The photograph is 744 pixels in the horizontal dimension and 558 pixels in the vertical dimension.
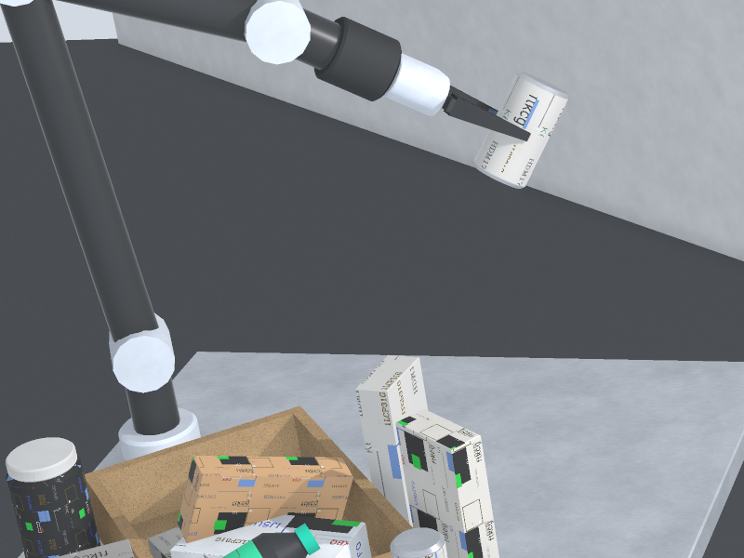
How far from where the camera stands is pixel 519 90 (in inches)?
110.65

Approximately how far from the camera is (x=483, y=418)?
9.419 feet

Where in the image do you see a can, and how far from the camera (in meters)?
(529, 114), 2.806 meters

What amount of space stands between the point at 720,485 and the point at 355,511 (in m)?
0.392

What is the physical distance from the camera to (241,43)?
271.60 inches

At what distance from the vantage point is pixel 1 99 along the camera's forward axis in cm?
720.9

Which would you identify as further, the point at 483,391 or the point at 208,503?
the point at 483,391

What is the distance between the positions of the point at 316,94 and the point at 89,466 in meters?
1.938

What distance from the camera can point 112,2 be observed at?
2673mm

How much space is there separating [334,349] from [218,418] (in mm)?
2331

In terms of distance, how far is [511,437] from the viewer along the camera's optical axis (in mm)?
2818

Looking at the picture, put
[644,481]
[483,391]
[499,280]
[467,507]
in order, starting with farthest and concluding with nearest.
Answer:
[499,280]
[483,391]
[644,481]
[467,507]

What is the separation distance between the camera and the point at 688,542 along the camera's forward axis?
254.8 centimetres

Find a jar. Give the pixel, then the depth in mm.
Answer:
[50,498], 2610 mm

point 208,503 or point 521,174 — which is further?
point 521,174

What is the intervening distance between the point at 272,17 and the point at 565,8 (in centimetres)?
298.6

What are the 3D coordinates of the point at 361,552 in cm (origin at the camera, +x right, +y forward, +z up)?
(-1.1, 254.9, -28.3)

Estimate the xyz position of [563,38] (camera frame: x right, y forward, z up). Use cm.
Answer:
(43.7, 564.6, 55.0)

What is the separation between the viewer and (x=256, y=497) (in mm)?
2570
